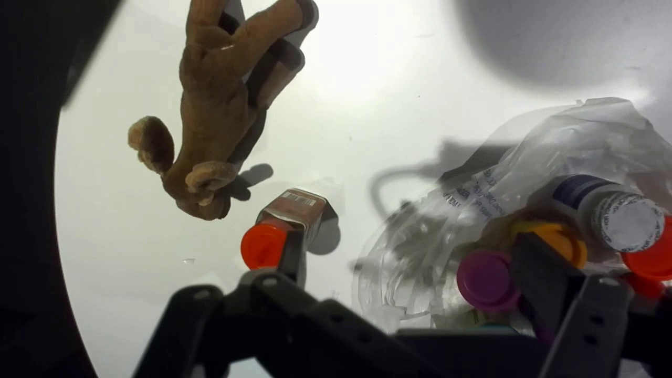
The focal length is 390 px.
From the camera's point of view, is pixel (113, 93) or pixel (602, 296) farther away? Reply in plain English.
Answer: Pixel (113, 93) is farther.
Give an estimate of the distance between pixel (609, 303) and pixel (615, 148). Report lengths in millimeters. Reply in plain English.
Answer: Looks like 258 millimeters.
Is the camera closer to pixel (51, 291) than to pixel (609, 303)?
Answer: no
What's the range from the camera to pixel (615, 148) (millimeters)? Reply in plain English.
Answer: Depth: 303 millimeters.
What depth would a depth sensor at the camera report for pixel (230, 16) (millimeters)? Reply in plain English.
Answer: Around 352 millimeters.
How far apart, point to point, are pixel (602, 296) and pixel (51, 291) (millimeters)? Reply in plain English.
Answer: It's about 1818 millimeters.
